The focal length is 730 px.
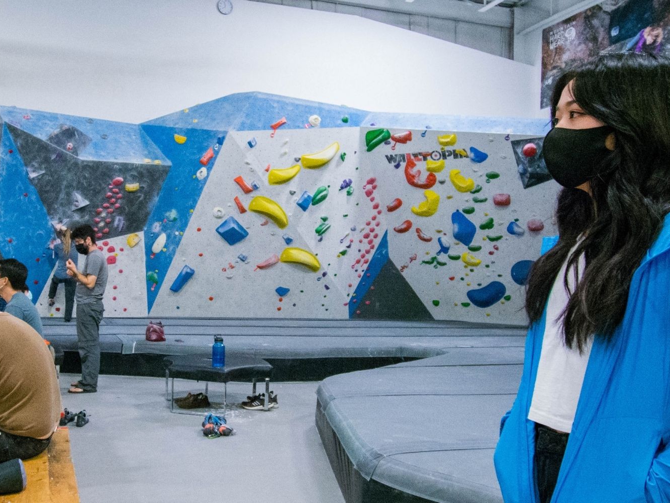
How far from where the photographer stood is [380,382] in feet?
15.2

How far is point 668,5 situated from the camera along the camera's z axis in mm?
9109

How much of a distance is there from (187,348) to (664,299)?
5.43 m

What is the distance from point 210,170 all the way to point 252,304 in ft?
5.76

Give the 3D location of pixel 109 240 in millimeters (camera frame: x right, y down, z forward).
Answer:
(-2670, -129, 8374)

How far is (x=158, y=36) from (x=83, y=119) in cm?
144

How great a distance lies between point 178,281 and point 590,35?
6365 millimetres

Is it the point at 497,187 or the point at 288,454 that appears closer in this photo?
the point at 288,454

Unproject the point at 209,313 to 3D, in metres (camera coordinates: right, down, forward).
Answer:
(-1.57, 0.77, 8.95)

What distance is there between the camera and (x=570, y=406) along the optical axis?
1.22 metres

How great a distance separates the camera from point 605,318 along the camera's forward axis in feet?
3.78

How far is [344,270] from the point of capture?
9.49 m

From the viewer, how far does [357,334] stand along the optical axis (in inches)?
298

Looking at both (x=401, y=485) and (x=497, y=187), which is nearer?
(x=401, y=485)

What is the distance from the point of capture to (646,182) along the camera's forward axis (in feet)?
3.90

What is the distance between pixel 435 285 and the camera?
9727 mm

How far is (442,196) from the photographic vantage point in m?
9.44

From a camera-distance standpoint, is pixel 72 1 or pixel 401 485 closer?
pixel 401 485

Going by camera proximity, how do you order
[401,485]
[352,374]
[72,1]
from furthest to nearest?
[72,1] > [352,374] > [401,485]

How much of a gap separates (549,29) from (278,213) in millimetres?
5037

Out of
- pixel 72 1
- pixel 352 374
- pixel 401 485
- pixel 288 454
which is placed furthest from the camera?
pixel 72 1

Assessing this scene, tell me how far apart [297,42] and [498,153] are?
294 cm

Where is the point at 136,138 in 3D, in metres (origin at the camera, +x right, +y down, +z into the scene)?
(-2.42, -1.38, 8.65)
